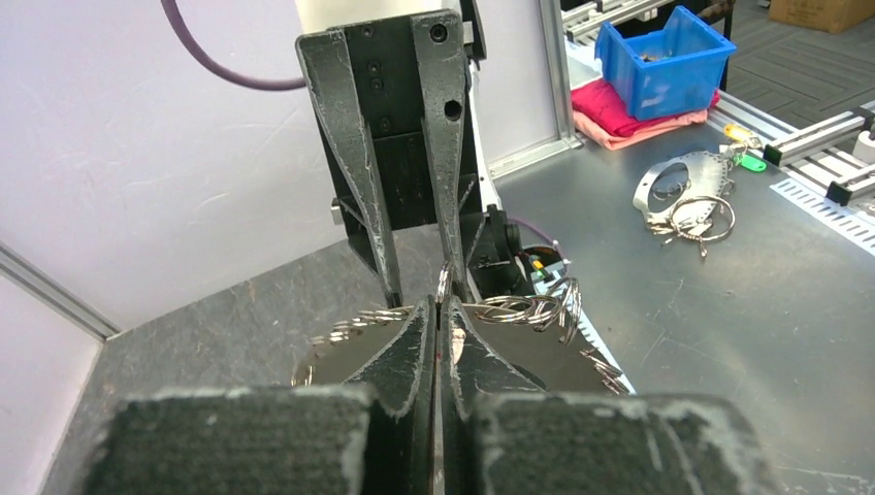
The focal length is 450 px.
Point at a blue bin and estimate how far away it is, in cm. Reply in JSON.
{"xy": [667, 87], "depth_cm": 75.5}
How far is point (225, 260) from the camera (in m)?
0.887
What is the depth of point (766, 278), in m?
0.552
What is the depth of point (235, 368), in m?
0.717
